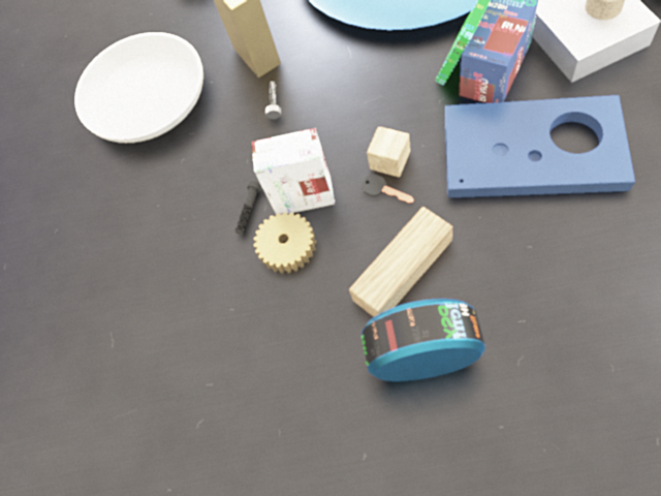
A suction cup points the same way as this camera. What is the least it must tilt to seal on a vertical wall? 63°
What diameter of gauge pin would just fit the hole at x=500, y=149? 1.4 cm
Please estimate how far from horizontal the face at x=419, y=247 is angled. 0°
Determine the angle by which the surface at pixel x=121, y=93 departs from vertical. 90°
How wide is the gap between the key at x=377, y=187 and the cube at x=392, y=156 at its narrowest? 0.6 cm
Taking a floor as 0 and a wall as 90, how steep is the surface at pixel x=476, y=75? 90°
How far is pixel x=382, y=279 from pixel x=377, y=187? 10.1 cm
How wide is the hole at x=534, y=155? 1.2 cm
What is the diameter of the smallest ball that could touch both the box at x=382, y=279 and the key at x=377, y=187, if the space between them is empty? 2.0 cm
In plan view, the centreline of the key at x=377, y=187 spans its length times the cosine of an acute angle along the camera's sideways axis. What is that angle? 30°
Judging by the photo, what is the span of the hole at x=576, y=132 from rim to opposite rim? 4.4 cm
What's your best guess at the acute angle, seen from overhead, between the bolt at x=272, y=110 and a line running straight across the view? 86°
